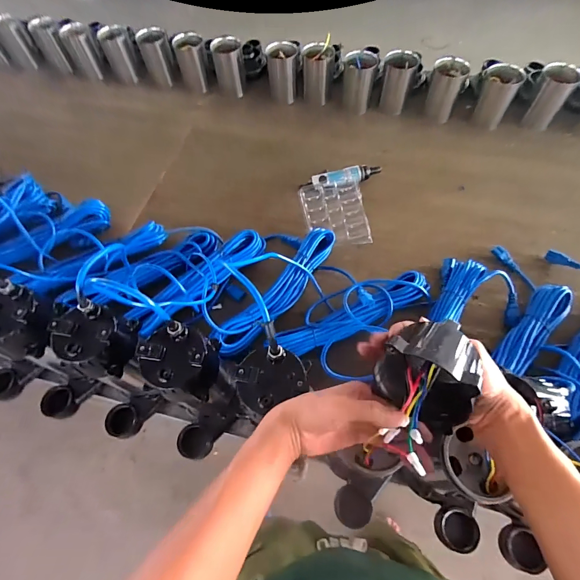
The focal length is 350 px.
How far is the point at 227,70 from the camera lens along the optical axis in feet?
3.539

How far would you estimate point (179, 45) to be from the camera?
109.1cm

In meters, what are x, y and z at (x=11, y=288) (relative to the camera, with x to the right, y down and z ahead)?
(-0.389, -0.002, 0.484)

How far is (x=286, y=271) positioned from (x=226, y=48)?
0.779 m

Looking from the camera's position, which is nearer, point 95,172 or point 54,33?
point 95,172

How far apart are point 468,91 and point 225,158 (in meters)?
0.787

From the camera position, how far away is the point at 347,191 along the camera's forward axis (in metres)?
0.815

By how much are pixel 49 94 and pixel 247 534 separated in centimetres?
142.1

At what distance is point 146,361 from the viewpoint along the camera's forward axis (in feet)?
1.413

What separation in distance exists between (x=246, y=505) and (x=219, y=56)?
3.851 feet

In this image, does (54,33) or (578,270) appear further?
(54,33)

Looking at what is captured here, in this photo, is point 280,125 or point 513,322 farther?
point 280,125

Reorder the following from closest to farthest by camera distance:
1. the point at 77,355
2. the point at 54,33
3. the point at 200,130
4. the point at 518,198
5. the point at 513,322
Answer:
the point at 77,355, the point at 513,322, the point at 518,198, the point at 200,130, the point at 54,33

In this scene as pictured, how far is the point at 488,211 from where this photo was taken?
0.837 m

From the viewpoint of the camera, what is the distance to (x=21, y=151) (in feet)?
3.442

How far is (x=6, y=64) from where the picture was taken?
4.420 feet

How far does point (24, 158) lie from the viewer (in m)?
1.031

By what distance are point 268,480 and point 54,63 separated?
5.343 feet

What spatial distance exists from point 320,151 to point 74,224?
2.099ft

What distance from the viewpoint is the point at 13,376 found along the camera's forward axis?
0.639 meters

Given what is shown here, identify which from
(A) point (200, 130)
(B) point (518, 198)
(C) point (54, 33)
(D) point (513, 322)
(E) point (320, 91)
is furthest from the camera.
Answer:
(C) point (54, 33)

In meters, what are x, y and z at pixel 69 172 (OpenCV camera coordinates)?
(-0.648, -0.345, 1.018)

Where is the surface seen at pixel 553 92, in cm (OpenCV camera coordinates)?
(68.4, -51.4, 90.0)
